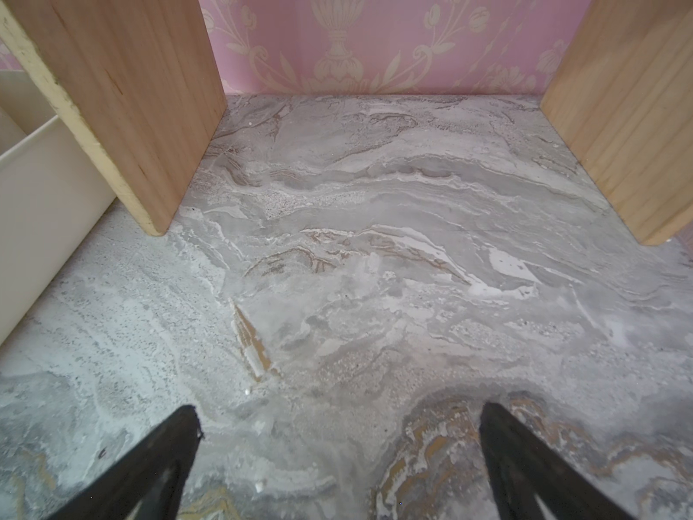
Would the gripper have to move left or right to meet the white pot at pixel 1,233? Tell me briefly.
Left, no doubt.

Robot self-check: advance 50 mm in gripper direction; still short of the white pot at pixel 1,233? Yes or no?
yes

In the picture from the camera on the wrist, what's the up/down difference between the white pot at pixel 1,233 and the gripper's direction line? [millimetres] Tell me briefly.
23 mm up.

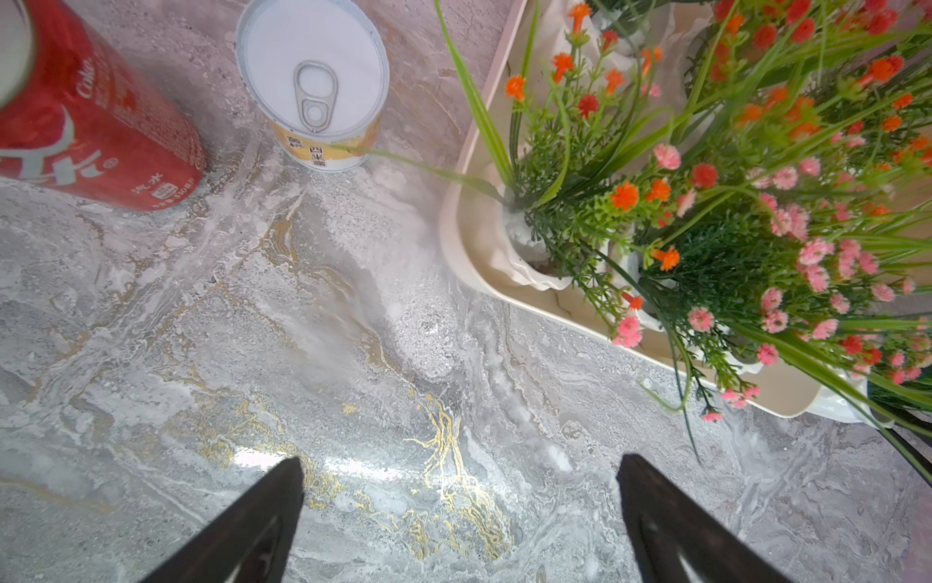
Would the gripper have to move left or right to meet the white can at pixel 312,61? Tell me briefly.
Left, no doubt.

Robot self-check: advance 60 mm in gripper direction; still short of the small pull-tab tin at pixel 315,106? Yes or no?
yes

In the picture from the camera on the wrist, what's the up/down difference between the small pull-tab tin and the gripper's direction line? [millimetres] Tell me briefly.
90 mm up.

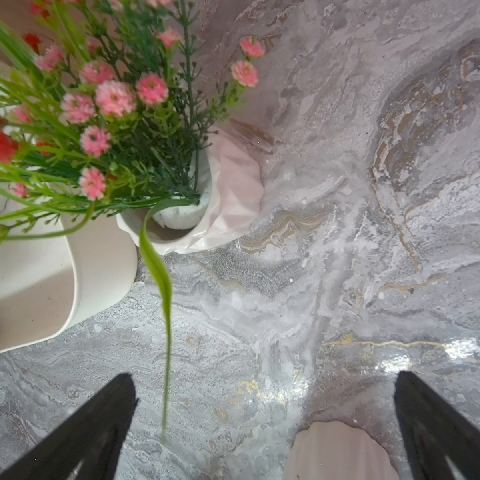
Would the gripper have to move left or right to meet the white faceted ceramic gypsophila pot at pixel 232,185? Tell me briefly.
Left, no doubt.

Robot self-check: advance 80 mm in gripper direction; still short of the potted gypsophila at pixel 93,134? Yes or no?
no

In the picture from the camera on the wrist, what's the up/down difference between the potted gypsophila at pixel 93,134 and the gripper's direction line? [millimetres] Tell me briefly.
76 mm up.

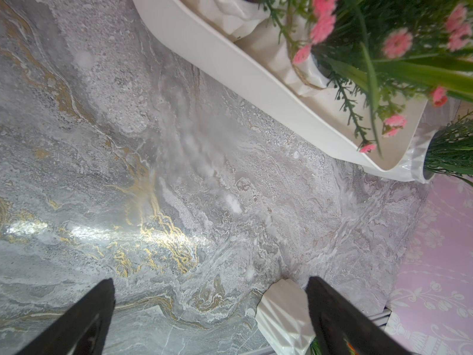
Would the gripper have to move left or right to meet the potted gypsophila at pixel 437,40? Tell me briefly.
Right, no doubt.

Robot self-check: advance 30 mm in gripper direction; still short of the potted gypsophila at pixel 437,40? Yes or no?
yes

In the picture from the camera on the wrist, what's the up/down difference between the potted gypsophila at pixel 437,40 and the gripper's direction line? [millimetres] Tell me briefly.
99 mm up.

